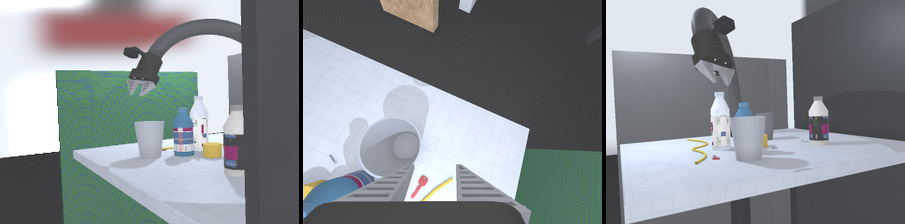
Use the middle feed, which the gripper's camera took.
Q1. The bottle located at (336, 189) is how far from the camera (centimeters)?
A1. 15.8 centimeters

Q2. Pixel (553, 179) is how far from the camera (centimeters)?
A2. 40.8 centimeters

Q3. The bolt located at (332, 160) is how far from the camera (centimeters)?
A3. 25.7 centimeters

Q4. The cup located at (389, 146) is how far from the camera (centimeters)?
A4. 26.1 centimeters

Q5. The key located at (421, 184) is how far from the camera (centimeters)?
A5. 26.7 centimeters

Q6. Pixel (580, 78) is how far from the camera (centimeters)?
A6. 133.6 centimeters

